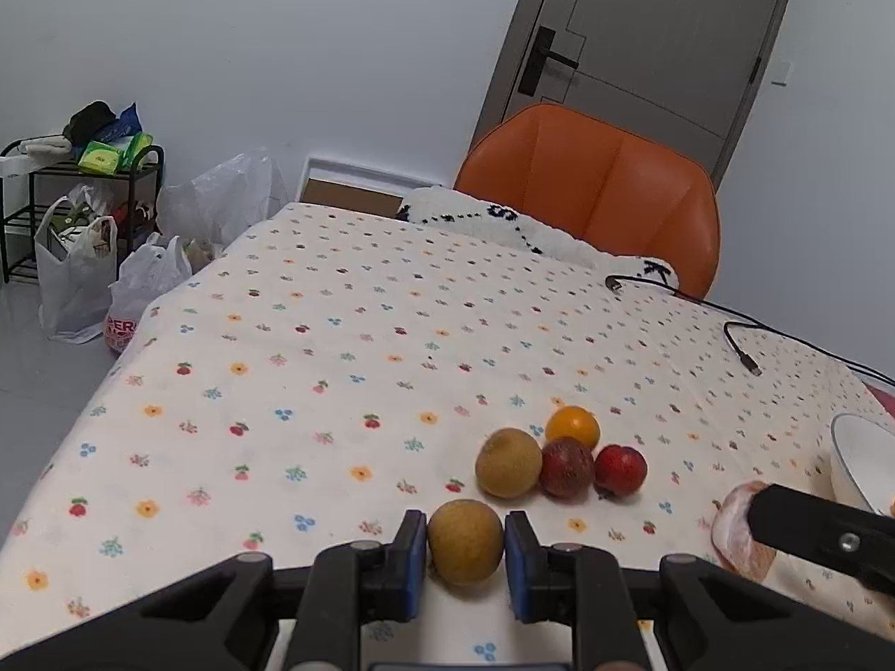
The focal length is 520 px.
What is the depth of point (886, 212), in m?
0.918
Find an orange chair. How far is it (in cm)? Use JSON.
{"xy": [592, 192], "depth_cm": 89.0}
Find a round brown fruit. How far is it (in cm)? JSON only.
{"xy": [466, 542], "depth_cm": 14.6}
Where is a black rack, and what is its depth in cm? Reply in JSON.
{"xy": [63, 169], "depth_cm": 116.2}
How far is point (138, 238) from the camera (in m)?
1.361
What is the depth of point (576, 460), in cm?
21.0
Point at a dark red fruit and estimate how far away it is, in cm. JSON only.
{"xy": [567, 468], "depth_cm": 20.8}
